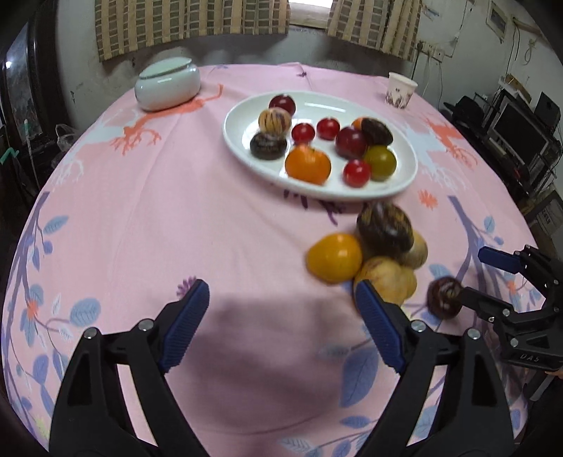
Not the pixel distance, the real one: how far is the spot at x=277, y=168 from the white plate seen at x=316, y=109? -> 17.0 centimetres
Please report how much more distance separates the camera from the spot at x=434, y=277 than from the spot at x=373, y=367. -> 4.9 centimetres
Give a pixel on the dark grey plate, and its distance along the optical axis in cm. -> I can't see the dark grey plate here.
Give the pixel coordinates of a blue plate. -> I can't spot any blue plate.
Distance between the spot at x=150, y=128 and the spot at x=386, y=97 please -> 50.0 centimetres
